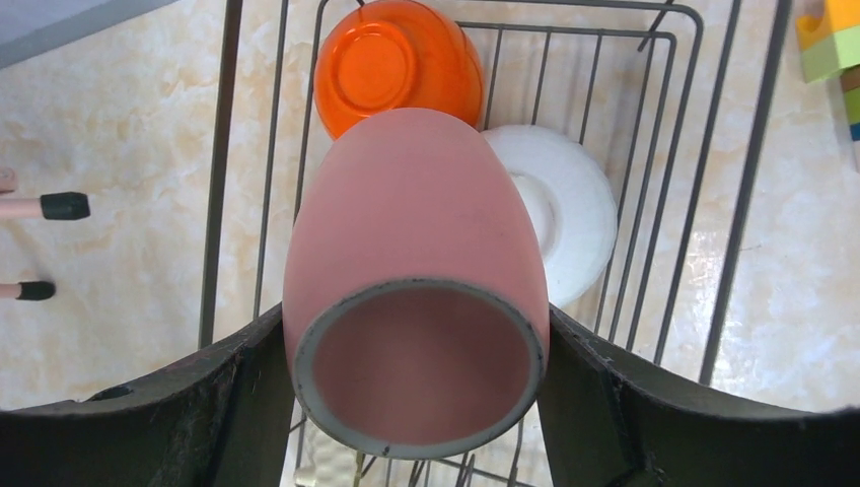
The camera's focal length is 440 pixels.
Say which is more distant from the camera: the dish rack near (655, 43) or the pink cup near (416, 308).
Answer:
dish rack
